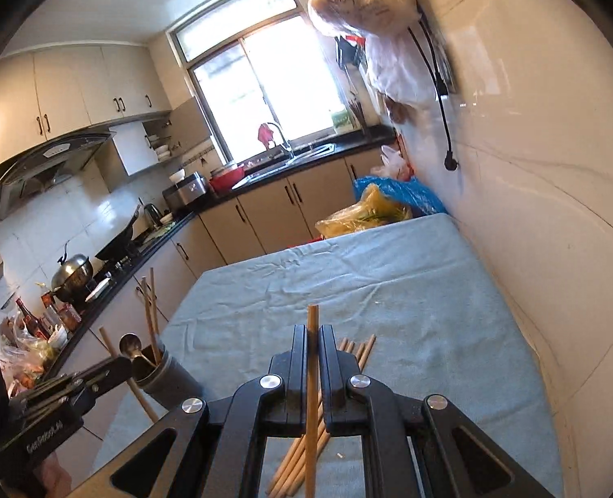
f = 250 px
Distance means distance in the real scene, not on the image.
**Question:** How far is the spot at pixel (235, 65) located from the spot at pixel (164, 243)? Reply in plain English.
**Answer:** My estimate is 5.4 feet.

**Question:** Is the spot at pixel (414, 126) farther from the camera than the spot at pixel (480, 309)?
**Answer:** yes

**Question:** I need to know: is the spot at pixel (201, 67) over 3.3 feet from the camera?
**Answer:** yes

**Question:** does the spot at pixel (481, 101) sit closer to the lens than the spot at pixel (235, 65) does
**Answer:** yes

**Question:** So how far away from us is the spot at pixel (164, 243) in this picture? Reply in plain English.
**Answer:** Close to 4.4 feet.

